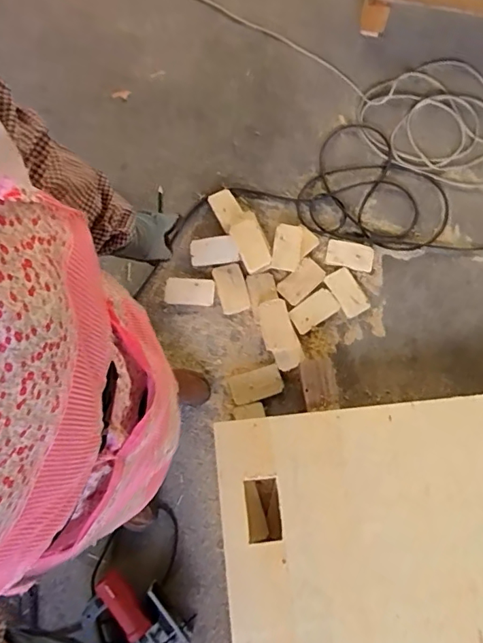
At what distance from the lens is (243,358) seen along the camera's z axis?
1.357 meters

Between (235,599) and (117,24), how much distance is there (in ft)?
5.631

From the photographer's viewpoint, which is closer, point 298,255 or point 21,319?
point 21,319

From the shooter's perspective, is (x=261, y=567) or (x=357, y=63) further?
(x=357, y=63)

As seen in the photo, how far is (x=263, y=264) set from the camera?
137.2cm

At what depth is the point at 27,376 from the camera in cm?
24.9

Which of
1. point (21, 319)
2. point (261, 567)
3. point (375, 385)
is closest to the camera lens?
point (21, 319)

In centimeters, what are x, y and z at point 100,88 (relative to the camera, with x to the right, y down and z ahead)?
(-44.0, -72.7, 152.4)

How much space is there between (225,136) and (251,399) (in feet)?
2.691

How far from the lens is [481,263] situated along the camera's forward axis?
4.665 ft

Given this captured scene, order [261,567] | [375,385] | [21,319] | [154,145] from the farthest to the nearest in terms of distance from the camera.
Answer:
1. [154,145]
2. [375,385]
3. [261,567]
4. [21,319]

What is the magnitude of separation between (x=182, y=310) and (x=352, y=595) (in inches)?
32.27

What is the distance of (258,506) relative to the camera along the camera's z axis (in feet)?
4.055

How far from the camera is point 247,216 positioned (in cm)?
139.4

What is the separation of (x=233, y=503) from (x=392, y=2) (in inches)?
59.41

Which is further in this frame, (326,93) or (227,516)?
(326,93)

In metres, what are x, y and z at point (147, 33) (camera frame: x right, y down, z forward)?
(-0.304, -0.929, 1.575)

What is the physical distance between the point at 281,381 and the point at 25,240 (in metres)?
1.111

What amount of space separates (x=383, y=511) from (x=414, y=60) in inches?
53.33

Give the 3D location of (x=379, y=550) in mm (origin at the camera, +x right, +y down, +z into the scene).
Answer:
(327, 544, 1158)

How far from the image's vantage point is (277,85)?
155.4cm

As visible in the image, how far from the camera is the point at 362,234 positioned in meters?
1.440

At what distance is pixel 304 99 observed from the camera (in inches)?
60.38
